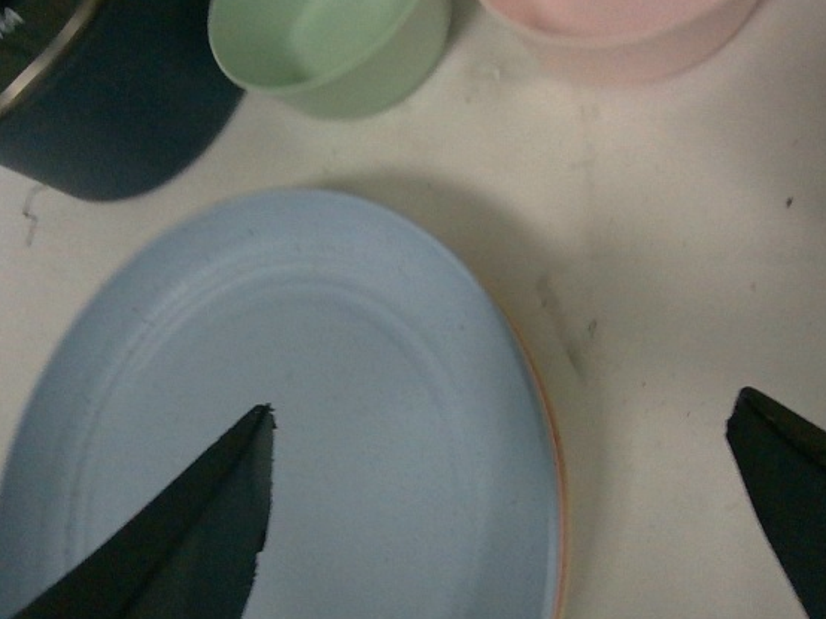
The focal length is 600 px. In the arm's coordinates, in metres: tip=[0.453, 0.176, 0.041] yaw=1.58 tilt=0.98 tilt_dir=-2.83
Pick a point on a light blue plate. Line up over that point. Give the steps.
Light blue plate: pixel (310, 305)
Spot straight below the gripper: (587, 466)
Offset right in the picture: about -0.109 m
Offset up in the picture: about 0.067 m
Picture right, in the arm's axes = (cos(yaw), sin(yaw)) = (cos(1.58), sin(1.58)) = (-0.009, 1.000)
Picture up, in the arm's axes = (-sin(yaw), cos(yaw)) = (-1.000, -0.009)
Move = offset right * picture right + offset up * picture up = -0.109 * (-0.009, 1.000) + 0.067 * (-1.000, -0.009) = (-0.066, -0.110) m
Goal = tip + move = (0.453, 0.176) + (-0.066, -0.110) = (0.387, 0.066) m
Length of the move = sqrt((-0.066)^2 + (-0.110)^2) = 0.128 m
Already lined up (within 0.02 m)? 0.128 >= 0.02, so no
